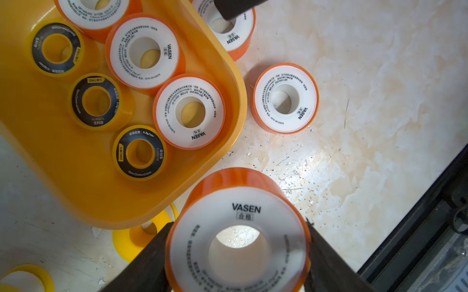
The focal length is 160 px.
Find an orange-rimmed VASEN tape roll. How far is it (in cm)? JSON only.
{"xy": [238, 199], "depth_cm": 7.0}
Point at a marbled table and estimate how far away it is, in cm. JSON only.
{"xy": [379, 76], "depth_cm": 20.2}
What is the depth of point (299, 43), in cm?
19.4
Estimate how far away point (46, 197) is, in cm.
17.9
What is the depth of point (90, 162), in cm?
15.3
